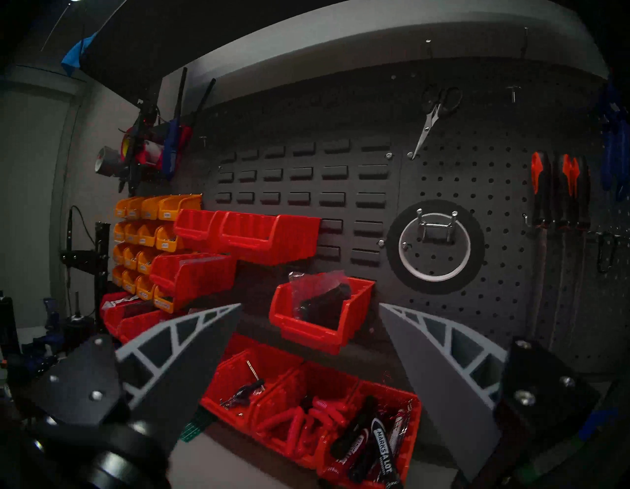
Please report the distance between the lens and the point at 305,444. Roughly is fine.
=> 27 centimeters
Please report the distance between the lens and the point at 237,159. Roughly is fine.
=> 57 centimeters
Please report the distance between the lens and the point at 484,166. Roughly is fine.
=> 33 centimeters
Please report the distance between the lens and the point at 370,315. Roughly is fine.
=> 41 centimeters
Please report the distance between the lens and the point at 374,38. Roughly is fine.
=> 52 centimeters
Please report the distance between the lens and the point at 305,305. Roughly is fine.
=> 33 centimeters
